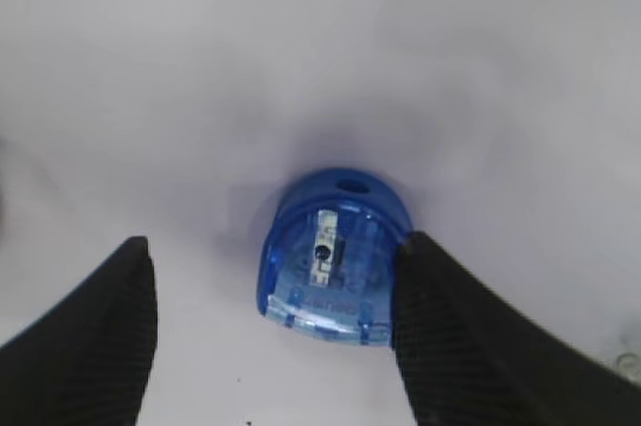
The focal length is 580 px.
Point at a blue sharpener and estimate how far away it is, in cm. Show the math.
Location: (340, 227)
Opposite edges: (318, 337), (351, 169)
Size in pixels = √((351 − 318)² + (337 − 169)²) = 171 px
True size ≈ 4.1 cm
Distance = focal length × true size ÷ size in pixels = 580 × 4.1 ÷ 171 = 13.9 cm
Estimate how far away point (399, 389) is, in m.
0.159
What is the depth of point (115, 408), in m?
0.093
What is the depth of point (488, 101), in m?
0.131
